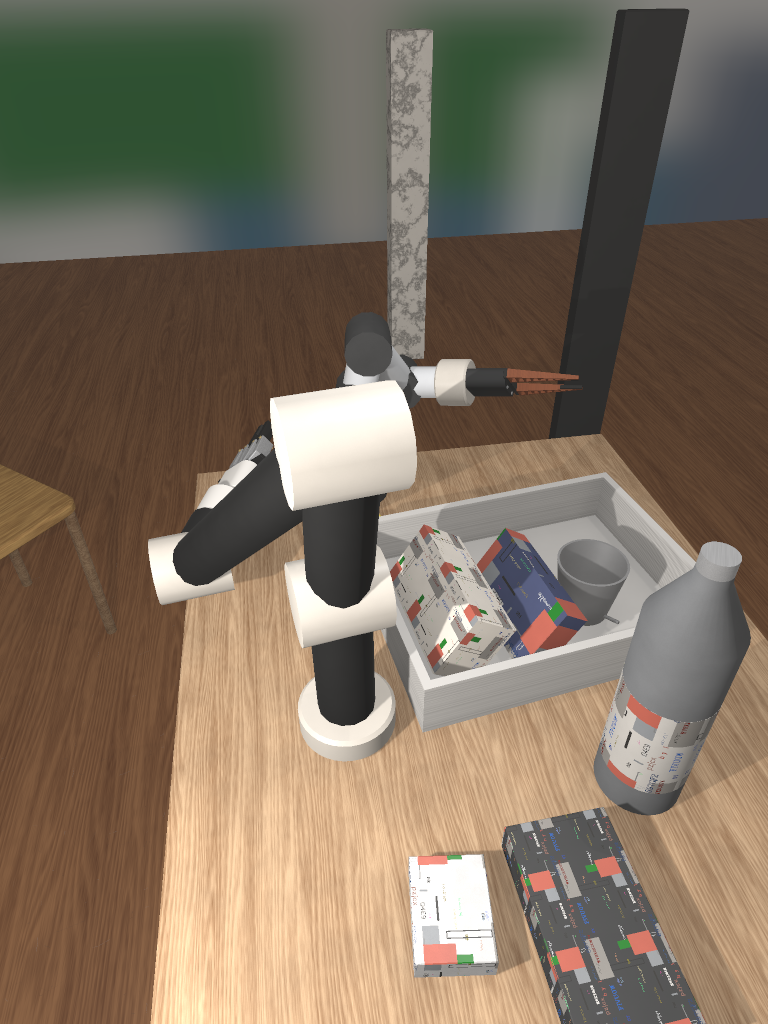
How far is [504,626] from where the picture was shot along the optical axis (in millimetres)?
780

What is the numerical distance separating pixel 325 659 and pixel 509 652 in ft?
0.854

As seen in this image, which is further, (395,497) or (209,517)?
(395,497)

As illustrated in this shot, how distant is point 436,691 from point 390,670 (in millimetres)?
118

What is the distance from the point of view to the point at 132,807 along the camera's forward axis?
61.20 inches

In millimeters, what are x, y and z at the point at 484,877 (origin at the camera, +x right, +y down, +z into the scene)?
(91, 329, 620)

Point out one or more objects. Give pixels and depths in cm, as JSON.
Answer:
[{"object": "cup", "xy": [592, 570], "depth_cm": 92.0}, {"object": "bottle", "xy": [673, 683], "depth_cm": 57.7}]

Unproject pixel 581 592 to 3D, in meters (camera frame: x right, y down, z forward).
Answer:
(0.244, 0.099, 0.850)

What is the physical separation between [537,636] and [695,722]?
0.745ft

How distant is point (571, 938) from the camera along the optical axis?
0.573 metres

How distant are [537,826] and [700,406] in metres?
2.743

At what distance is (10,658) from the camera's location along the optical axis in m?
1.902

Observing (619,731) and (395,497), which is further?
(395,497)

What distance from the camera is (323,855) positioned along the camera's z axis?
0.665 metres

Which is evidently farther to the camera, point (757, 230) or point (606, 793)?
point (757, 230)

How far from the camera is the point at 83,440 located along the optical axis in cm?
280.9

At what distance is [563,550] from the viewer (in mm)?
891

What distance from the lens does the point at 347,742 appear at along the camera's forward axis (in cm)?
72.5
